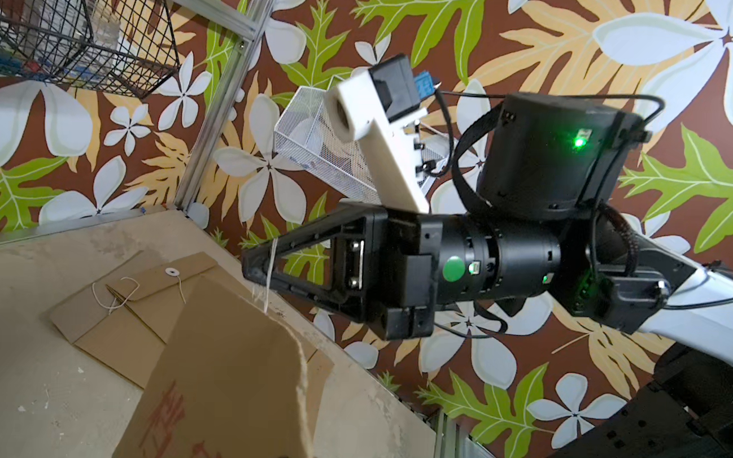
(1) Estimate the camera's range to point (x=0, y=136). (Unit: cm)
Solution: 43.4 cm
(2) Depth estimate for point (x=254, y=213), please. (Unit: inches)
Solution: 33.4 in
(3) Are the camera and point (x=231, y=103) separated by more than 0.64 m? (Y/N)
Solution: Y
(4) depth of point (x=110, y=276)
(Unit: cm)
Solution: 52.7 cm
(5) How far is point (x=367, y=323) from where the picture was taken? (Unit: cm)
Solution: 23.0 cm
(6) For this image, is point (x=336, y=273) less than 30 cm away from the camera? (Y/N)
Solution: Y
